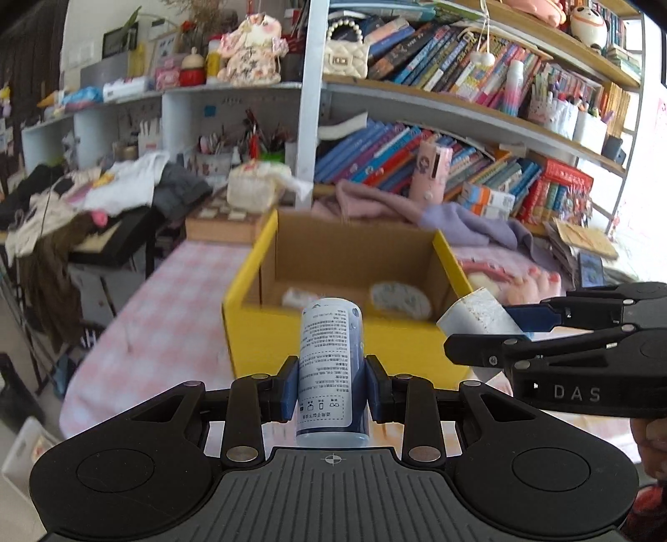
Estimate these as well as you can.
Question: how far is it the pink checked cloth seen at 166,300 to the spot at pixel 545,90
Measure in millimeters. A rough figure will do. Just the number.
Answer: 931

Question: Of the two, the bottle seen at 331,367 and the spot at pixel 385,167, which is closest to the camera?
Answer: bottle seen at 331,367

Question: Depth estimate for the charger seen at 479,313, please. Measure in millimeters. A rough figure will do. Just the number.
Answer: 167

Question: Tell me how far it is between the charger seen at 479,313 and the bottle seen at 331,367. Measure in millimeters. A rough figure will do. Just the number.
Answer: 97

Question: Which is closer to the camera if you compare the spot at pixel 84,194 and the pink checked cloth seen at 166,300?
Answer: pink checked cloth seen at 166,300

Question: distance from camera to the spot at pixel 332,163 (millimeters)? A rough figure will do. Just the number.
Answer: 750

